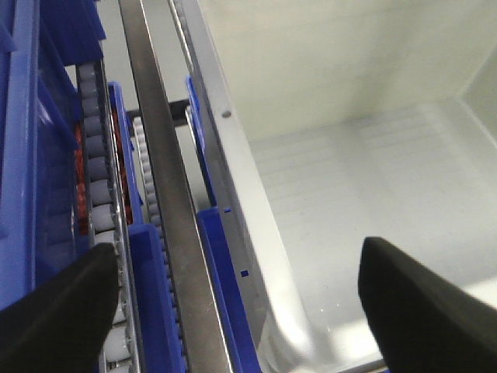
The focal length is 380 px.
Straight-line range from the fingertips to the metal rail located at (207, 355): 26.4 cm.
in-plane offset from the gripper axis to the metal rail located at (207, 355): 2.6 cm to the left, 20.9 cm down.
